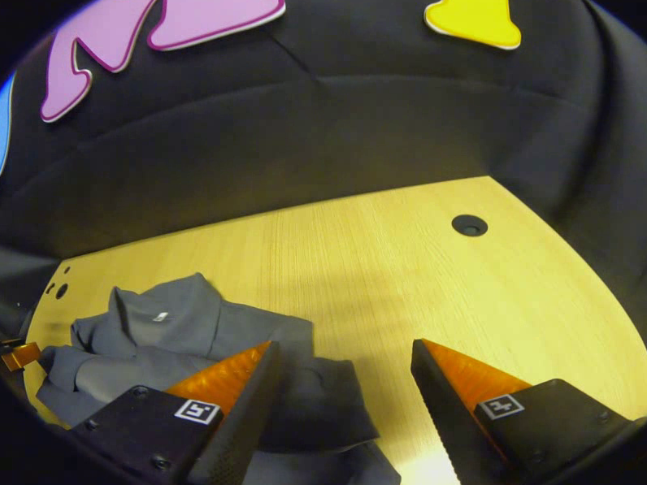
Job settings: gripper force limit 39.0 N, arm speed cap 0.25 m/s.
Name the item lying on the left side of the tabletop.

Crumpled dark grey fabric, likely a garment

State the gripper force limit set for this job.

39.0 N

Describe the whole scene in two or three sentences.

A wrist or gripper camera looks over a light wood-grain tabletop with a crumpled dark grey piece of fabric on its left side. Two black and orange gripper fingers with square black-and-white markers reach in from the bottom. Behind the table hangs black cloth with parts of pink and yellow shapes showing along the top.

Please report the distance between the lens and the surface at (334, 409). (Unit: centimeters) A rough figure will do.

17 centimetres

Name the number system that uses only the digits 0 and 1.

Binary

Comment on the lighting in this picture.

The tabletop is lit well enough to see clearly, with a bright glare near the bottom centre and dark corners around the frame.

